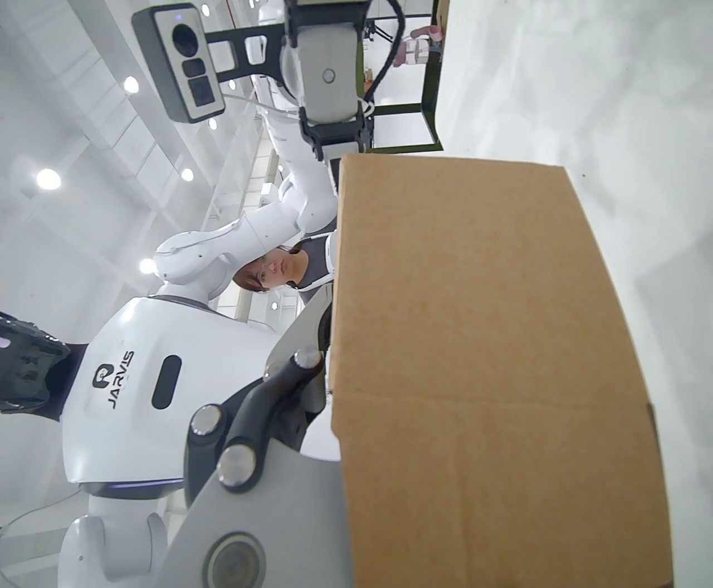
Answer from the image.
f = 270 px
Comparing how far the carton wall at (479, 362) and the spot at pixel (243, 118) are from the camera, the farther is the spot at pixel (243, 118).
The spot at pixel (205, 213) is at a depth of 528 centimeters.
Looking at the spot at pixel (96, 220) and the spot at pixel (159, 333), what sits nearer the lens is the spot at pixel (159, 333).
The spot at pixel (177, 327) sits 39 centimeters from the camera.
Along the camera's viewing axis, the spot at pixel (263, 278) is 91 centimeters out.
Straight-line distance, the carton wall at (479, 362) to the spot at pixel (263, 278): 92 centimeters.
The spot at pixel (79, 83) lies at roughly 317 centimeters from the camera.
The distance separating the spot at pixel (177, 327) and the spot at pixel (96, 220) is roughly 481 centimeters.
